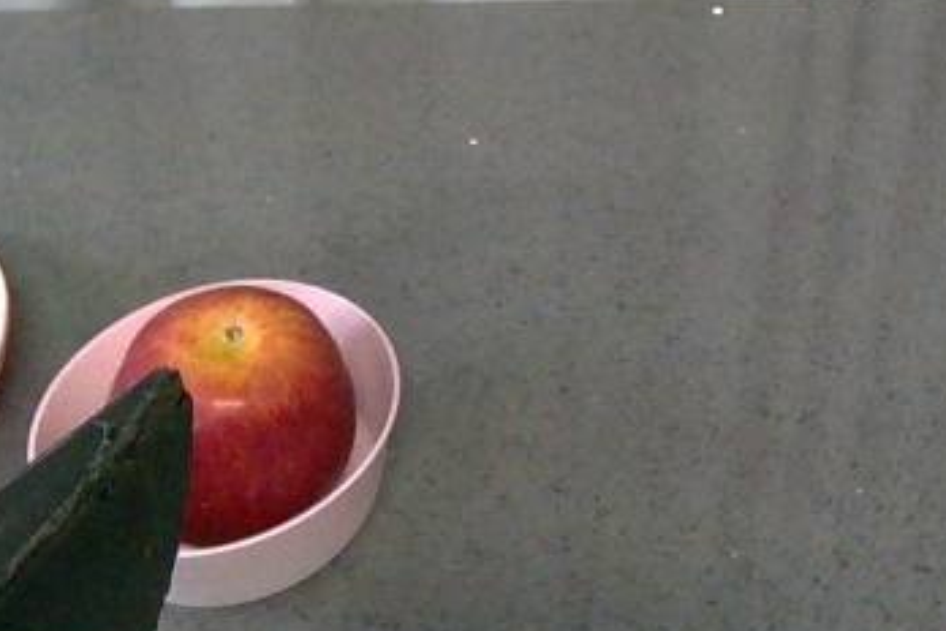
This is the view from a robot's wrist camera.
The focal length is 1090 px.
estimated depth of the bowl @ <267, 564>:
332 mm
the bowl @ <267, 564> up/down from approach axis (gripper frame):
205 mm down
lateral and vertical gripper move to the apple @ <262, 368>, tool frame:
98 mm left, 154 mm down
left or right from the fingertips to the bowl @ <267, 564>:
left
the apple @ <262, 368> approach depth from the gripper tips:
181 mm
